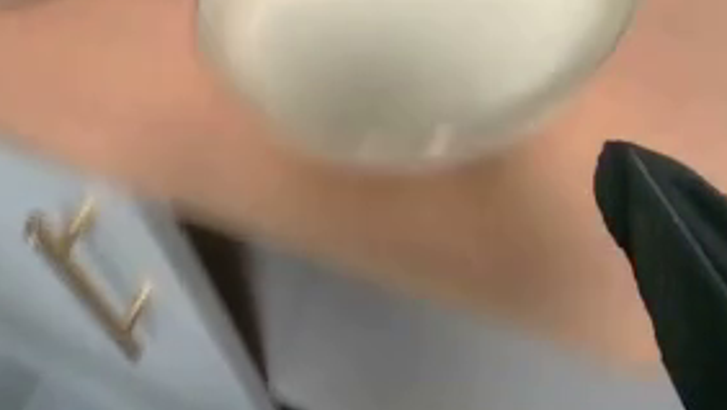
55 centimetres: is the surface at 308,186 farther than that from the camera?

No.

